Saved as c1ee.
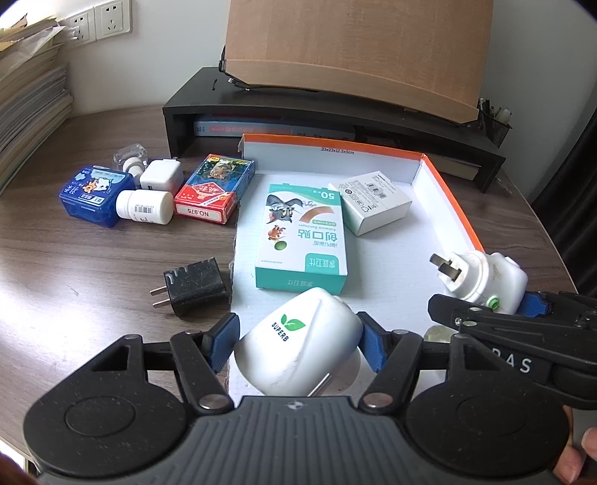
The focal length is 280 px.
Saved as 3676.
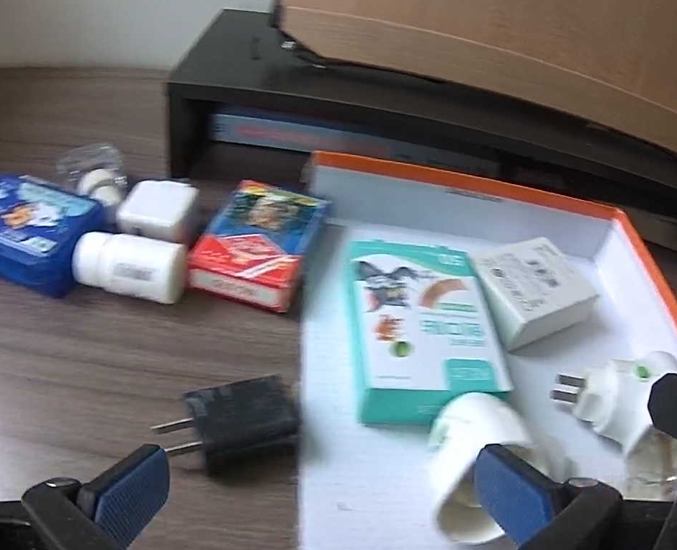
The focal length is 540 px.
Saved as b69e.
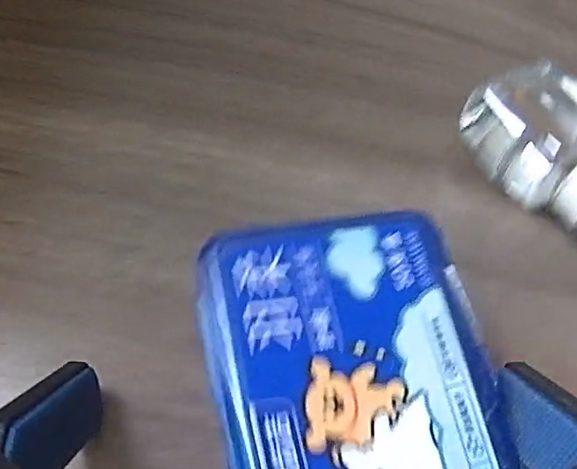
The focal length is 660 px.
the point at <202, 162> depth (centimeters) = 19.8
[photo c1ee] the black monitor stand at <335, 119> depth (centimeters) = 30.1
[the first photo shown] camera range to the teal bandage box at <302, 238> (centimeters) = 22.2
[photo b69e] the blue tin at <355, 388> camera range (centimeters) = 12.7
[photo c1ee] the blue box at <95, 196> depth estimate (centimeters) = 22.9
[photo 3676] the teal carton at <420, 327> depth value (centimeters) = 25.6
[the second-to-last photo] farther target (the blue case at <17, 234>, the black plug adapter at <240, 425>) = blue case
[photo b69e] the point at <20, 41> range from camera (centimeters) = 21.9
